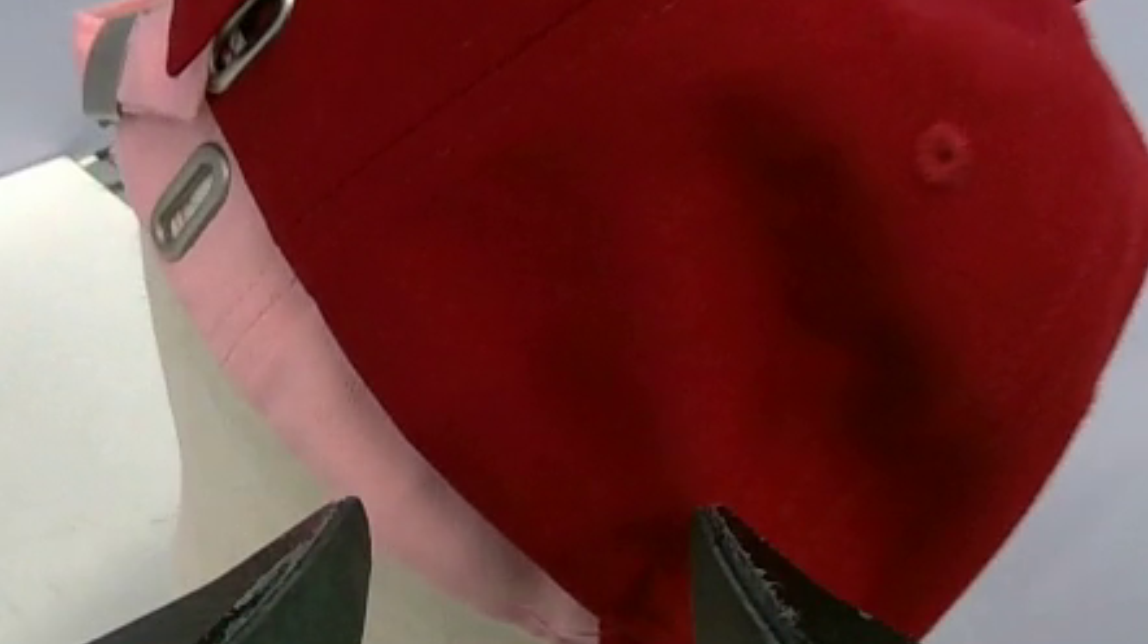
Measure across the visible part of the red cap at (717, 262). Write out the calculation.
Actual size ≈ 11.5 cm
Edge pixels: (403, 432), (1096, 59)
Size in the image = √((1096 − 403)² + (432 − 59)²) = 787 px
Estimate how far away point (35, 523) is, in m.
0.512
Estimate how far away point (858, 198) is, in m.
0.133
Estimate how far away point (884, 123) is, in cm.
13.1
